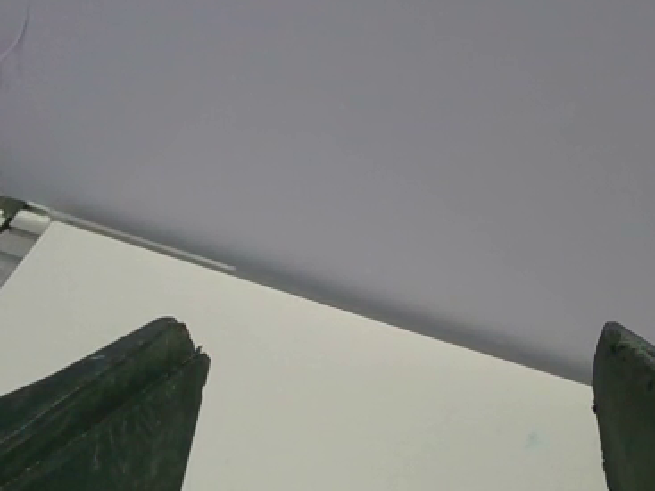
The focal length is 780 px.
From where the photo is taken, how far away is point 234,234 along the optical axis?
0.67 meters

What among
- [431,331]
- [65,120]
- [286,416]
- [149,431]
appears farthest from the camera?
[431,331]

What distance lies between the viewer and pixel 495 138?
21.49 inches

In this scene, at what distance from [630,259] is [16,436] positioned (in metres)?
0.57

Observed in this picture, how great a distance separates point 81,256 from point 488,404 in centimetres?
35.6

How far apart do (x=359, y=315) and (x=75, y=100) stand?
29.2 cm

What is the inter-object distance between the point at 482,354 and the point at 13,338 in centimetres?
38.0

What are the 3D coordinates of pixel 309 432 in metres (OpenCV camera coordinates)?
(-0.012, 0.139, 0.580)

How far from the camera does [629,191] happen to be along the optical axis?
54.9 cm

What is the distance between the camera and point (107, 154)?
2.128 feet

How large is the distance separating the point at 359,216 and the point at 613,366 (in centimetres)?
50.3

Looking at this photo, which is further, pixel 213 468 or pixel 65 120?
pixel 65 120

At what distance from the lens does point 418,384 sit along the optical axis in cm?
63.5

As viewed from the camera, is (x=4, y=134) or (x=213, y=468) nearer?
(x=213, y=468)

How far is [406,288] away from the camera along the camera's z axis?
2.189ft

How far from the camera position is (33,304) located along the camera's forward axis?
2.023 feet

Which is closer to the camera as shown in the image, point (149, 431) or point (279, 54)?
point (149, 431)

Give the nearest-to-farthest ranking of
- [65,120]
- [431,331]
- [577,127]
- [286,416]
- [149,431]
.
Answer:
[149,431] < [577,127] < [286,416] < [65,120] < [431,331]

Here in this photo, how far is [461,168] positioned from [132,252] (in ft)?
0.94

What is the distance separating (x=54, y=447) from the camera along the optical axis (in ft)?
0.32

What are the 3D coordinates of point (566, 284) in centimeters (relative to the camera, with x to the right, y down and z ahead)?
(19.8, 3.2, 62.2)

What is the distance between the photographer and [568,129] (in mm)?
527

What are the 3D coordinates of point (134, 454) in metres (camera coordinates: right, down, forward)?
(-0.029, 0.031, 0.120)
